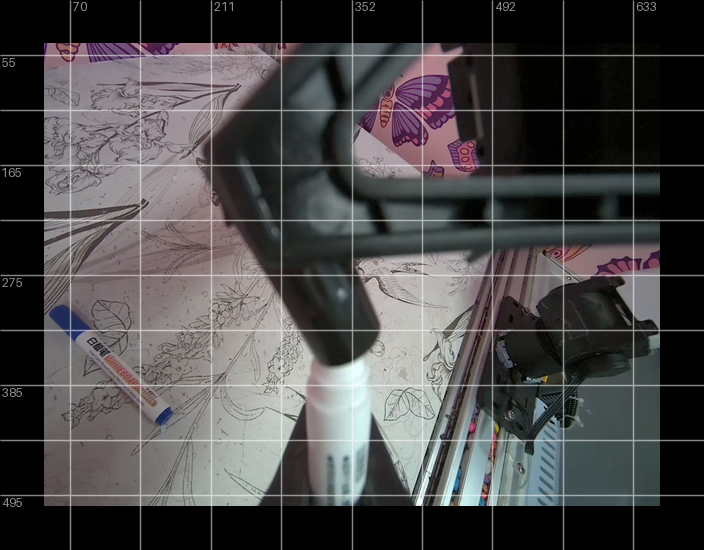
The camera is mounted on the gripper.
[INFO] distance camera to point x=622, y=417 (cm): 41.9
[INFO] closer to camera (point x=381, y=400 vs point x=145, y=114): point x=381, y=400
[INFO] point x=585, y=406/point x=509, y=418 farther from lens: point x=585, y=406
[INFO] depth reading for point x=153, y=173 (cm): 32.7
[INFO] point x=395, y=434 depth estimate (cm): 28.5
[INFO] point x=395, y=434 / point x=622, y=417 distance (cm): 38.0
